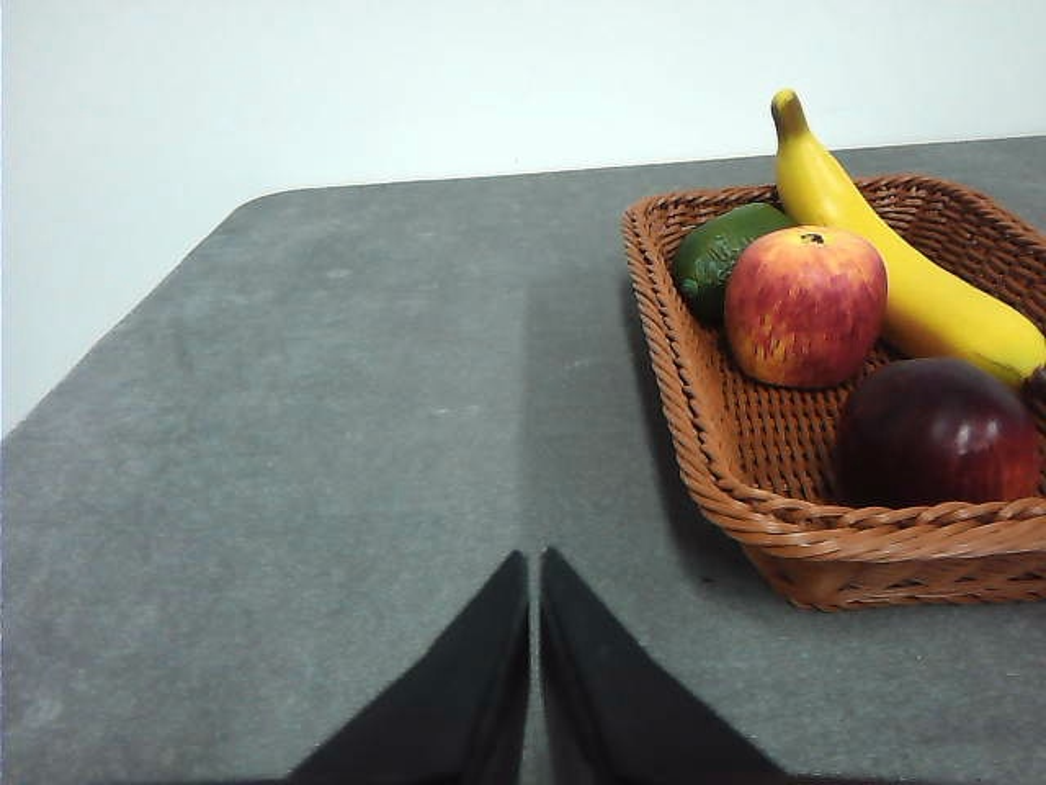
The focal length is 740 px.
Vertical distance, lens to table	206 mm
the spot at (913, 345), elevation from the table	28 mm
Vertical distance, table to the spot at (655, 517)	0 mm
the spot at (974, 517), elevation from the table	61 mm
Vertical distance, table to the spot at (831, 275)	71 mm
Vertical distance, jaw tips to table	115 mm
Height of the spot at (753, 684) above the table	0 mm
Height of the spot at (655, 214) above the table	57 mm
